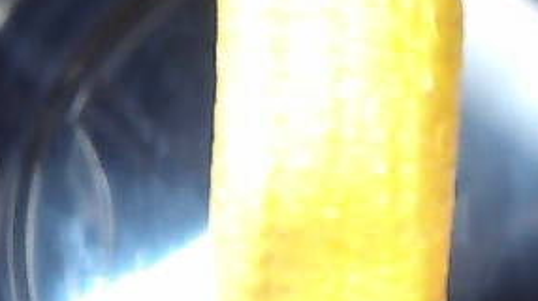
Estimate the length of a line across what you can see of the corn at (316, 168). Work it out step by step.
Physical size: about 3.3 cm
Endpoints: (213, 166), (452, 172)
Apparent size = sqrt((452 - 213)^2 + (172 - 166)^2) = 239 px
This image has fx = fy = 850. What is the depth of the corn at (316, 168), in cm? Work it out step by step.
Depth = focal length * physical size / apparent size = 850 * 3.3 / 239 = 11.7 cm
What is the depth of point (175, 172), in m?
0.198
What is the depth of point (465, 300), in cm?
20.0
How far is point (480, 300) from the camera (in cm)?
20.1
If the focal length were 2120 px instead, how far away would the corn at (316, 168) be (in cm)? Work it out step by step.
Depth = focal length * physical size / apparent size = 2120 * 3.3 / 239 = 29.3 cm
